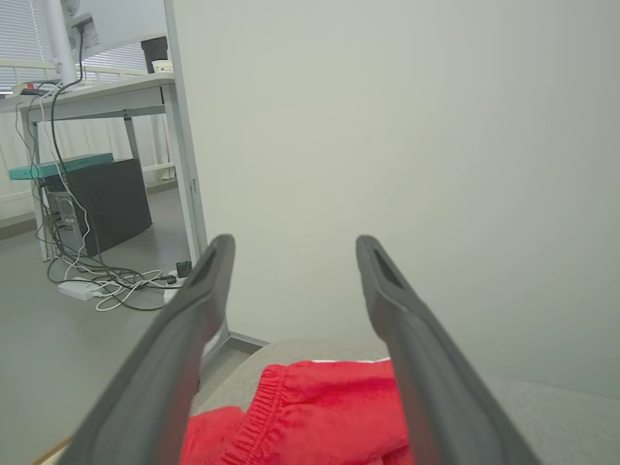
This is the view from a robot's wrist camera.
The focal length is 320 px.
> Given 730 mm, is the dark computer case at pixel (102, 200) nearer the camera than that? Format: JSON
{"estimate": false}
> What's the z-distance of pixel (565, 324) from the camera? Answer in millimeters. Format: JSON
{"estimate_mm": 529}
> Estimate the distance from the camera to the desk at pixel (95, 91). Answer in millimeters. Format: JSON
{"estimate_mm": 917}
